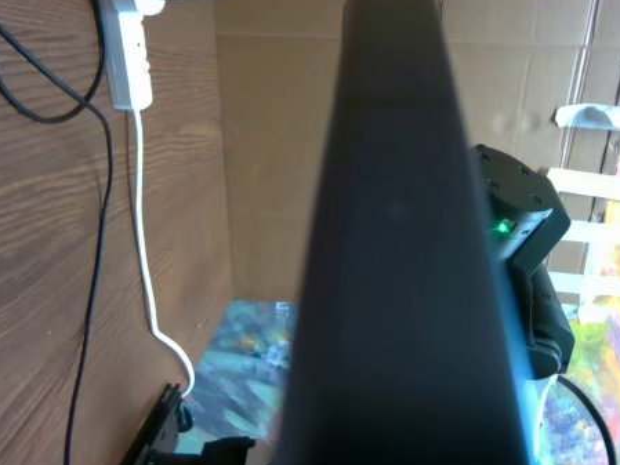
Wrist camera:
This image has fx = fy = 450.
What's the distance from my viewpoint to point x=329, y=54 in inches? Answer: 36.2 in
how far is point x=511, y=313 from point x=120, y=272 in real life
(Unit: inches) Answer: 17.9 in
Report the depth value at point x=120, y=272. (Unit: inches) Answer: 22.1 in
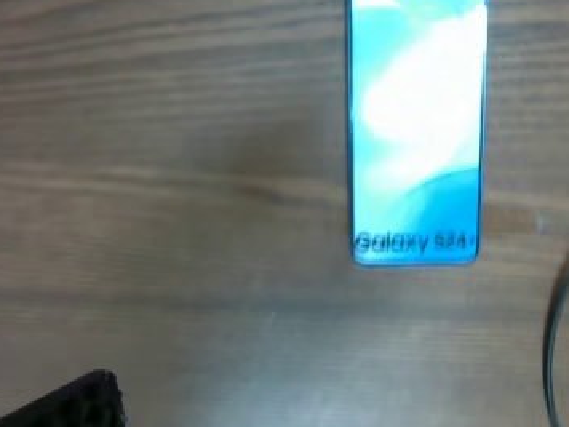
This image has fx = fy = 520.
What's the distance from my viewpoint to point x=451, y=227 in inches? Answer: 11.3 in
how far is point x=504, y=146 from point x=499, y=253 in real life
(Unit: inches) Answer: 2.5 in
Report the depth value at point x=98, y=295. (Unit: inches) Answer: 12.7 in
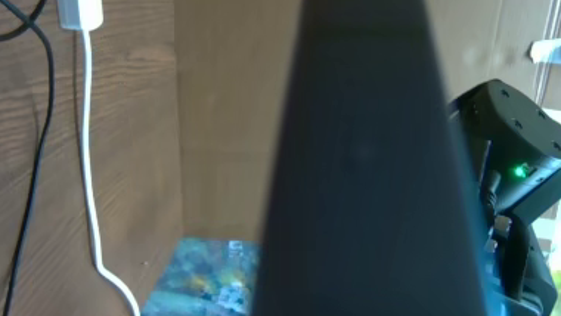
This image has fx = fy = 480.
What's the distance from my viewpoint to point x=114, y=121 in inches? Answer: 27.1 in
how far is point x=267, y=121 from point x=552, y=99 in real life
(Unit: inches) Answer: 23.8 in
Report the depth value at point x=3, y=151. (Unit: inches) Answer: 17.5 in
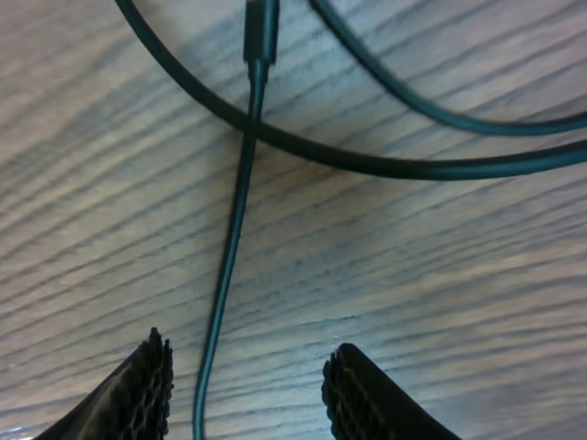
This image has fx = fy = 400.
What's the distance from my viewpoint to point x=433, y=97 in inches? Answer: 5.5 in
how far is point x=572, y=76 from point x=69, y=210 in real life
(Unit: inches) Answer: 7.3 in
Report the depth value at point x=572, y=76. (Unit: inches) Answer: 5.4 in
